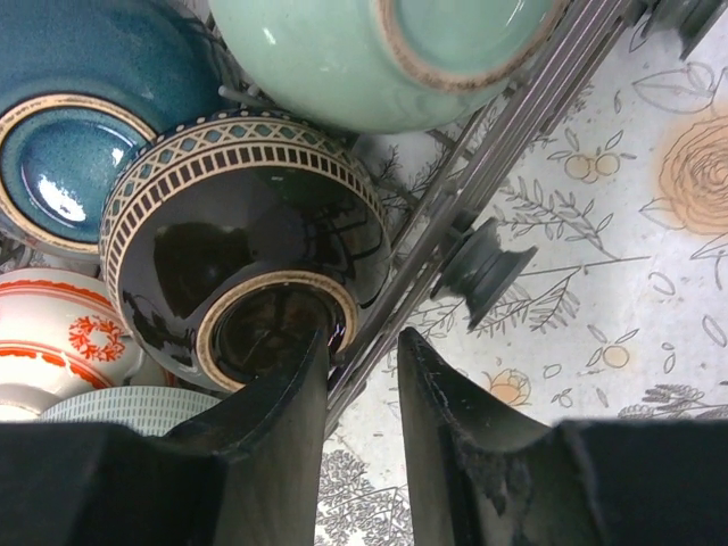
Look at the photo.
Input: Can you tell how far point column 65, row 160 is from the camera? Roughly is fine.
Output: Looks like 17 cm.
Input: Can you tell how far point column 216, row 96 is from the camera? Roughly is fine.
Output: Looks like 17 cm.
Input: Can you tell how far point column 607, row 362 is from the camera? Roughly is fine.
Output: Looks like 20 cm.
Input: Can you tell how far point column 516, row 350 is from the camera? Roughly is fine.
Output: Looks like 21 cm.
Input: Can you tell how far point column 191, row 254 is from the camera? Roughly is fine.
Output: Looks like 15 cm.
Input: Can you tell how far point column 303, row 307 is from the camera? Roughly is fine.
Output: Looks like 15 cm.
